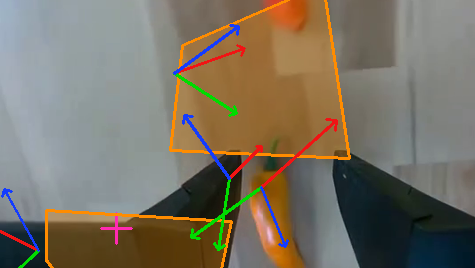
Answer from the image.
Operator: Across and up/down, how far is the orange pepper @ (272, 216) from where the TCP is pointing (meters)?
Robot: 0.01 m left, then 0.02 m down
